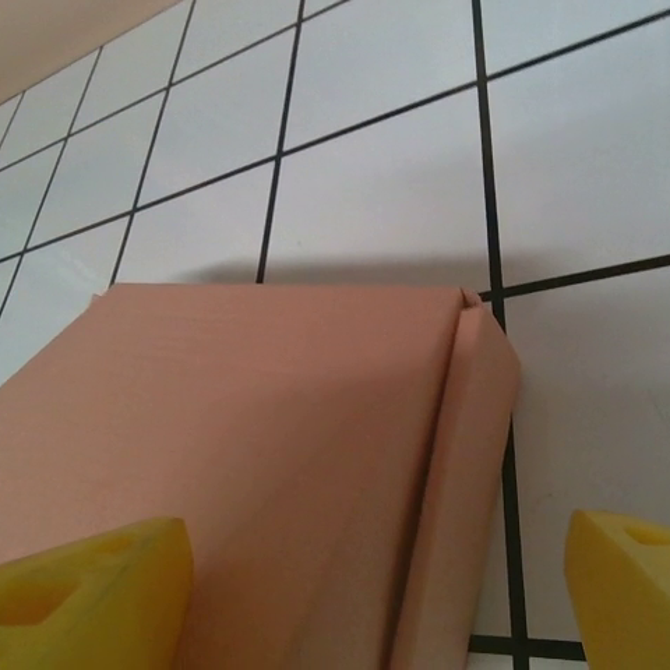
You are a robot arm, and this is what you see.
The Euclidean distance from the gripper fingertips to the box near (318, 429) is 3.2 cm.
